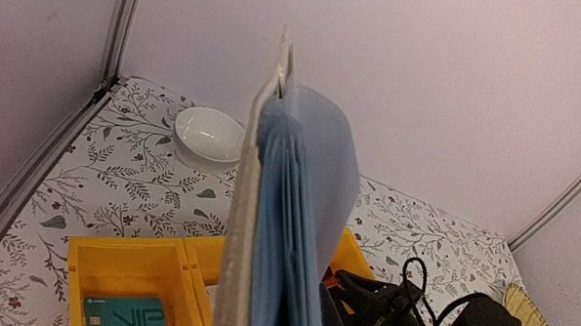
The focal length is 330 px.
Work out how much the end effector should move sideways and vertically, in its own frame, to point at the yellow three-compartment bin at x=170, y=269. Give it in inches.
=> Left 4.9 inches and down 7.4 inches.
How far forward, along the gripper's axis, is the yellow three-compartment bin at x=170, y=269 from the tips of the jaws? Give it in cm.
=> 16.0 centimetres.
